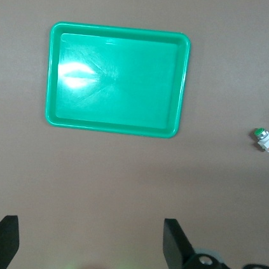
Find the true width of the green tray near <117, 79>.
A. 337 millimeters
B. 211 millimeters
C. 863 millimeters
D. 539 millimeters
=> A. 337 millimeters
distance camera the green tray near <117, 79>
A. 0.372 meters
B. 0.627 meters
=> B. 0.627 meters
